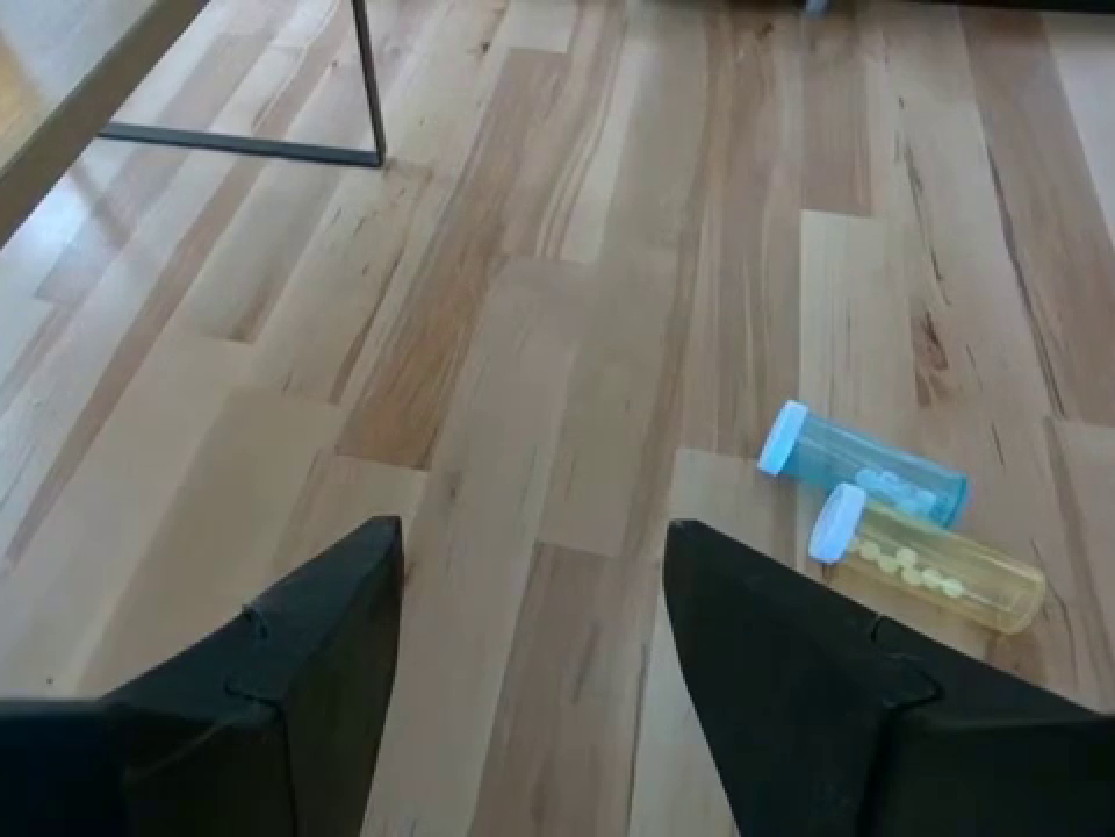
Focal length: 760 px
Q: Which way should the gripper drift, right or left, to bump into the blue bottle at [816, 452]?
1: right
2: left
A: 1: right
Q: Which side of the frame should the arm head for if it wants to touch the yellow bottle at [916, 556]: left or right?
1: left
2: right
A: 2: right
